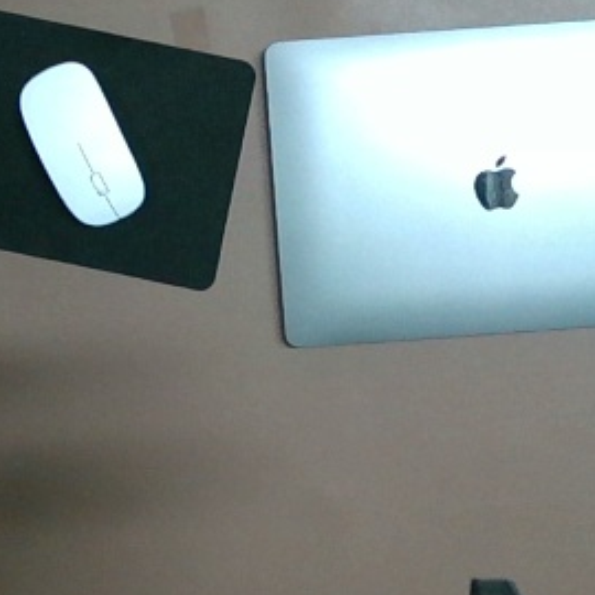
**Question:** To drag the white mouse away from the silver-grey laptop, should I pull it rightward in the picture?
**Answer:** No

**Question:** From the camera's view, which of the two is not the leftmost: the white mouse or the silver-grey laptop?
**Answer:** The silver-grey laptop

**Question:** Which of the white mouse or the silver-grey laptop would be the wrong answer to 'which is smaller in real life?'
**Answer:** The silver-grey laptop

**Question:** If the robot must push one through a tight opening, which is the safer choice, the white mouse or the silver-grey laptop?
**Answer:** The white mouse

